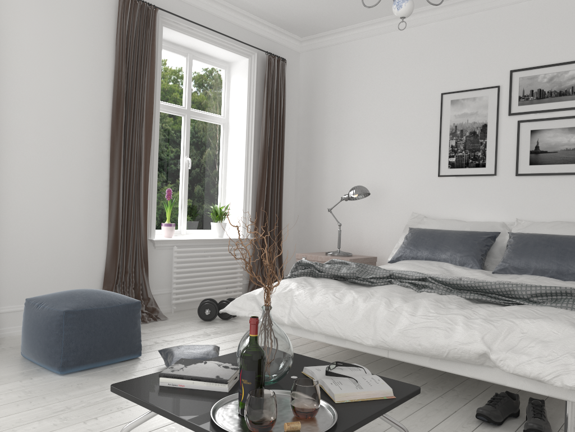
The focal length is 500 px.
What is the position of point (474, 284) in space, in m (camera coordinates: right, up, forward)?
(1.03, -0.38, 2.75)

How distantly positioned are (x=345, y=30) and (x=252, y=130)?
152cm

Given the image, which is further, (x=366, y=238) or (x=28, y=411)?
(x=366, y=238)

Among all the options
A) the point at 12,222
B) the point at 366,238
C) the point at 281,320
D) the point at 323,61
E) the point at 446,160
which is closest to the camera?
the point at 281,320

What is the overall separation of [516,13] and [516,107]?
84 centimetres

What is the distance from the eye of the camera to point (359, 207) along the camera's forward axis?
5.41m

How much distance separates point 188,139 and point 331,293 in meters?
2.86

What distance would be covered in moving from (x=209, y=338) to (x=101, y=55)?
7.96ft

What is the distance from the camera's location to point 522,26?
439 centimetres

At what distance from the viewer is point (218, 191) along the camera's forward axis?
5.53 metres

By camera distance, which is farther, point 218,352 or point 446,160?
point 446,160

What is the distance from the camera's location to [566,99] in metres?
4.15

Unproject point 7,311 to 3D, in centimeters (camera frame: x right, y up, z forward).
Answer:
(-199, -68, 354)

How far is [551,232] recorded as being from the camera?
3910 mm

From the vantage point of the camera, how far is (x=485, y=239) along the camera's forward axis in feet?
13.4

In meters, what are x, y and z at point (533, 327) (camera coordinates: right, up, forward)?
(1.09, -0.49, 2.21)

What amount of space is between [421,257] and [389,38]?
243 cm

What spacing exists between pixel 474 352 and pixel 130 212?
3005mm

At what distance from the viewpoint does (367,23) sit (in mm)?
5308

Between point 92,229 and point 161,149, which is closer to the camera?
point 92,229

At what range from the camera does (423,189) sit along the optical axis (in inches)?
195

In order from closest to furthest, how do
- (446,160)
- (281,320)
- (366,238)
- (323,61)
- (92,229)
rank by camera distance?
(281,320) → (92,229) → (446,160) → (366,238) → (323,61)

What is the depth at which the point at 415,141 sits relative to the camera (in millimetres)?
5014
